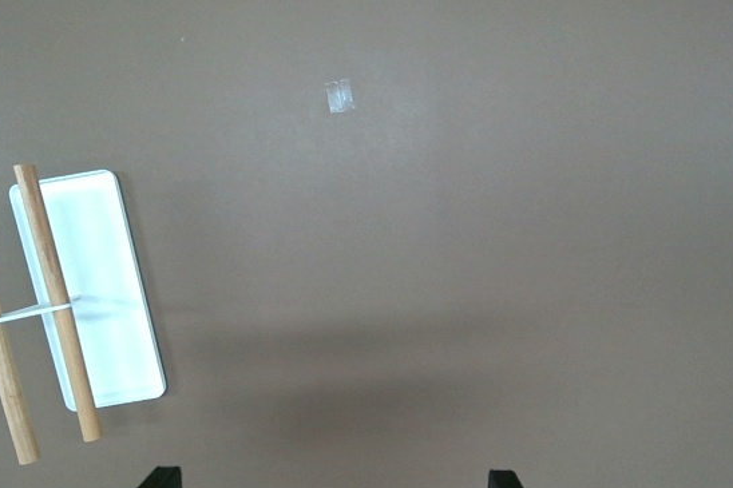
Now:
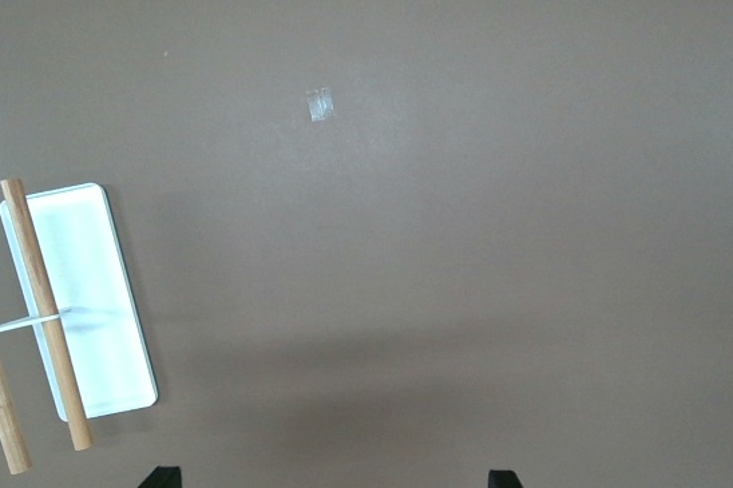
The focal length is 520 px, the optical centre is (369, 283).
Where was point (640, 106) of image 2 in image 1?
[663, 107]
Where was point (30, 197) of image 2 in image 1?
[42, 182]
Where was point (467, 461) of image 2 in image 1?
[476, 461]
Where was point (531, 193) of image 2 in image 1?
[550, 192]
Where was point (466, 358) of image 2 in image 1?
[478, 358]
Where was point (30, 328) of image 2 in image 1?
[39, 316]
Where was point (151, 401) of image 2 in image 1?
[160, 392]
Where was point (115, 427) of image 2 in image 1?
[124, 417]
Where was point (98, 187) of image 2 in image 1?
[110, 174]
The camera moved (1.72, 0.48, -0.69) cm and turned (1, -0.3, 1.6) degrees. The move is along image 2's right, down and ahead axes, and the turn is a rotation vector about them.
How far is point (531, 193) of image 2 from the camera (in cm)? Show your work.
Same point in image 1: (550, 192)
Lens distortion: small
With the camera's turn undone = (550, 192) rotated by (-1, 0.3, -1.6) degrees = (550, 196)
Shift in x = 550 - 531 = 19 px
Pixels from centre = 550 - 369 = 181 px
Depth = (focal length × move right - pixels from centre × move ahead) / shift = (520 × 1.72 - 181 × (-0.69)) / 19 = (894.4 - (-124.89)) / 19 = 1019.29 / 19 = 53.6 cm
